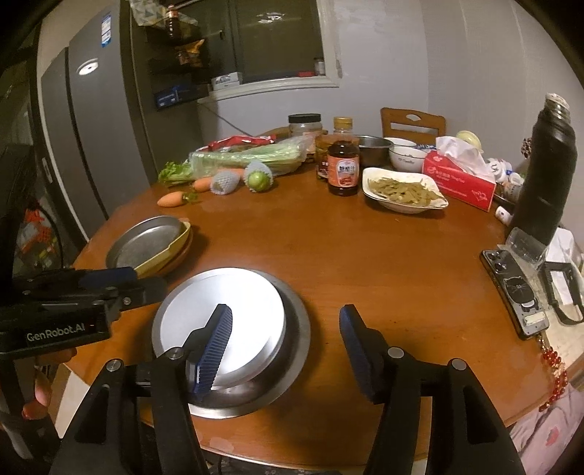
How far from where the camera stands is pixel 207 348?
0.082 m

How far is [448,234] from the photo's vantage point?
0.301 meters

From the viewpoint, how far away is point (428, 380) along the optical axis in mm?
61

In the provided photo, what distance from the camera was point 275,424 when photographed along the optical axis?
0.142 m

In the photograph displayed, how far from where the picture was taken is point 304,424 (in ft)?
0.461

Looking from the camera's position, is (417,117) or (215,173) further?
(417,117)

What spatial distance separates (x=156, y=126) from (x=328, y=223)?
3.439 feet

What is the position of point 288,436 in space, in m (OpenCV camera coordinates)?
(0.000, 0.147, 0.134)

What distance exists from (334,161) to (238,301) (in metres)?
0.318

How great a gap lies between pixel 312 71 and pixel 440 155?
1148 millimetres

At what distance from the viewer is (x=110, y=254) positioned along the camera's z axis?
0.902 feet

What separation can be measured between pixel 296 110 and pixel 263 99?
223 millimetres

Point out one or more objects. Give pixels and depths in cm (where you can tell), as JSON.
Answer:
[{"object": "wider pan", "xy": [292, 373], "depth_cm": 13.9}, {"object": "upturned bowl", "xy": [255, 323], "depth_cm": 15.4}, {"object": "flask", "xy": [548, 175]}, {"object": "tissue box", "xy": [460, 183], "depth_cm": 35.9}]

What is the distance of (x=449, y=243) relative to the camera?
285 millimetres

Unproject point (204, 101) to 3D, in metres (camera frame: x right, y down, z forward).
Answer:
(-0.558, -0.993, 1.191)

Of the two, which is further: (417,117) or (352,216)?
(417,117)

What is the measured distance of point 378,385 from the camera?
0.209ft

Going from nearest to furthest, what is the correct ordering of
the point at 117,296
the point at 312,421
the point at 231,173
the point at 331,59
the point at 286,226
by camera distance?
the point at 117,296, the point at 312,421, the point at 286,226, the point at 231,173, the point at 331,59
